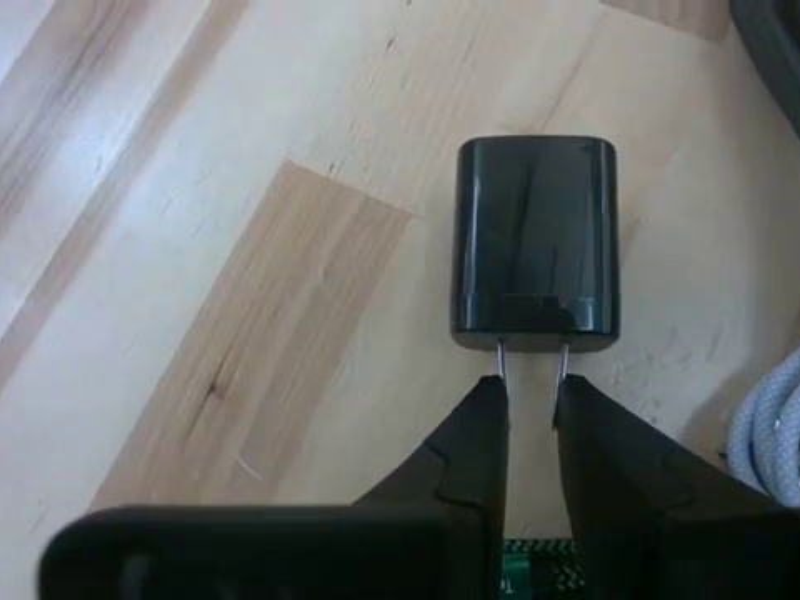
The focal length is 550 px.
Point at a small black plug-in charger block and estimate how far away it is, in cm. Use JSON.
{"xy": [535, 242], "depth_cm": 10.4}
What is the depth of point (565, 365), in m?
0.121
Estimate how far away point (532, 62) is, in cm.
14.2
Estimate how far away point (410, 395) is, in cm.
12.7
